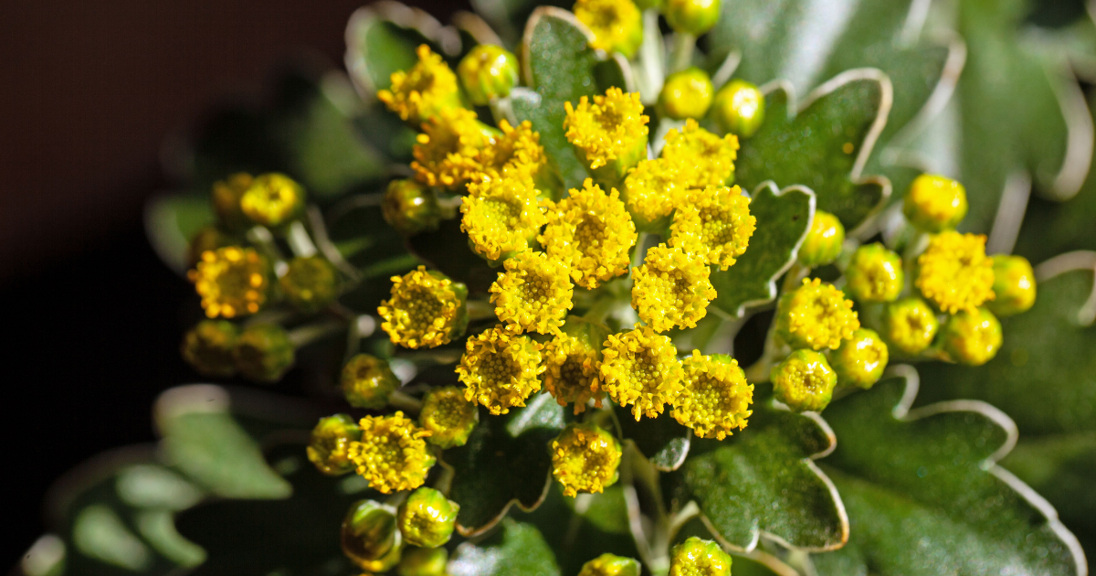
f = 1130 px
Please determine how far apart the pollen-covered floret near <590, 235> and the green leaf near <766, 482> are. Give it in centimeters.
Approx. 2.1 centimetres
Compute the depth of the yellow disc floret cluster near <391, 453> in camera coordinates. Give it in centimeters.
Approx. 7.7 centimetres
